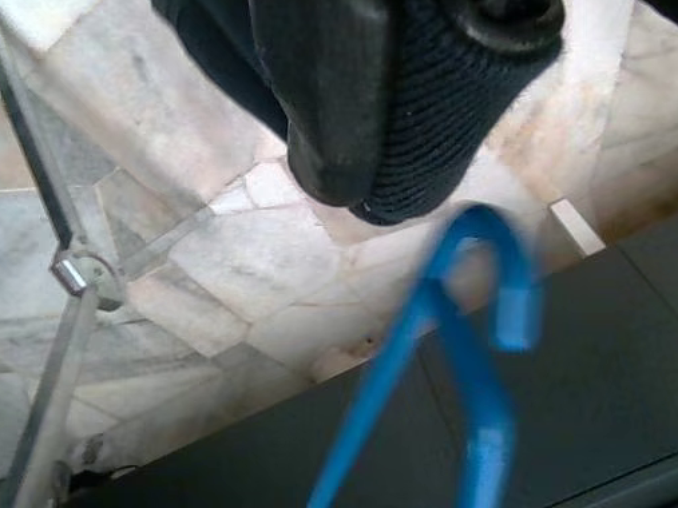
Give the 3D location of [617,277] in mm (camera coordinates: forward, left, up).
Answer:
(845, -447, -38)

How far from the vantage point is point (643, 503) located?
0.728 m

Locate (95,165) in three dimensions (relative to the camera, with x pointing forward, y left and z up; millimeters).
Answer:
(827, 369, 135)

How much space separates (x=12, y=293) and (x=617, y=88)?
44.40 inches

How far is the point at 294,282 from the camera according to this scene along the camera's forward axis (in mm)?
1102

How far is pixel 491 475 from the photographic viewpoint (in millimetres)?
71

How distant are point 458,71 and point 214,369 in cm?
125.3

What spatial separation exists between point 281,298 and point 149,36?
57.8 centimetres

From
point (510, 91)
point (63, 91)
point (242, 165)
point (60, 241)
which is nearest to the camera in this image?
point (510, 91)

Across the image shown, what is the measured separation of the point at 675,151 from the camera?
1.073 meters

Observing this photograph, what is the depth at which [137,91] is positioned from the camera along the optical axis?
0.762 meters

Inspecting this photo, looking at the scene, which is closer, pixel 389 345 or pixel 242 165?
pixel 389 345

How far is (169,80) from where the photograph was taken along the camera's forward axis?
2.494ft

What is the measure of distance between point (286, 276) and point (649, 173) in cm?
78.8

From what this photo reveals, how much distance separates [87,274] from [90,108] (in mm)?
331

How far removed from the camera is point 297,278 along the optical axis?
1.097 m

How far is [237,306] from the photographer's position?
1112mm

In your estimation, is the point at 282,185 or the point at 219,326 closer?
the point at 282,185

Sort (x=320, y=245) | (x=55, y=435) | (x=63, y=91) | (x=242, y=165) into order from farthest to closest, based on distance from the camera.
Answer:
1. (x=320, y=245)
2. (x=242, y=165)
3. (x=63, y=91)
4. (x=55, y=435)

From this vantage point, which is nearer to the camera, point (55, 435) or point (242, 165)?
point (55, 435)

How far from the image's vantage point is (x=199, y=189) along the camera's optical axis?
35.27 inches

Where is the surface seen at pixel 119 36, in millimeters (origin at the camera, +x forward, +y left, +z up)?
(705, 286, 284)

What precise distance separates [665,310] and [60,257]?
0.804 m
